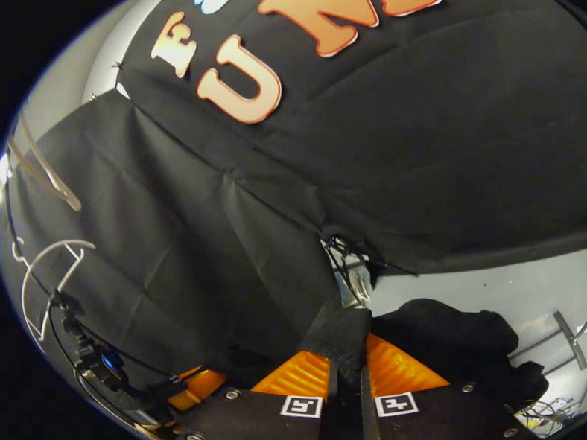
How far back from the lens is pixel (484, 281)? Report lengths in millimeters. 771 millimeters.
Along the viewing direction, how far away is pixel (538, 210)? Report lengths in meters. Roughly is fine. 0.48 meters.
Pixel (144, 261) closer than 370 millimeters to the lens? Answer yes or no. No.
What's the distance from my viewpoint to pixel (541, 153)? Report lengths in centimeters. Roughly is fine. 36 centimeters.
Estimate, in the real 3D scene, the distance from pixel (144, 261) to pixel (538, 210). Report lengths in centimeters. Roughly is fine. 154 centimeters.
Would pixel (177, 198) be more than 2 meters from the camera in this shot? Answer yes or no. No.
